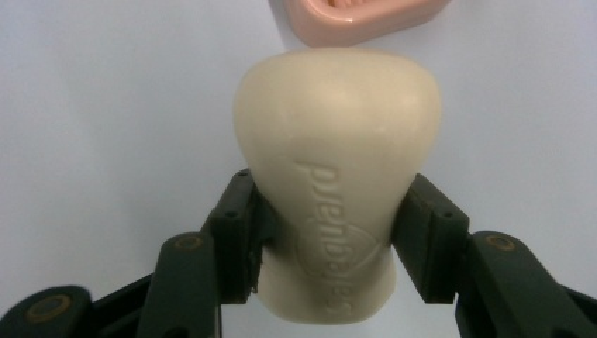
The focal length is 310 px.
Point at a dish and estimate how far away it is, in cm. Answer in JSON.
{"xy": [352, 21], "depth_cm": 12.9}
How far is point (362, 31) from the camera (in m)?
0.142
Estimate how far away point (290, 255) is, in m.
0.088
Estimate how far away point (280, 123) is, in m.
0.073
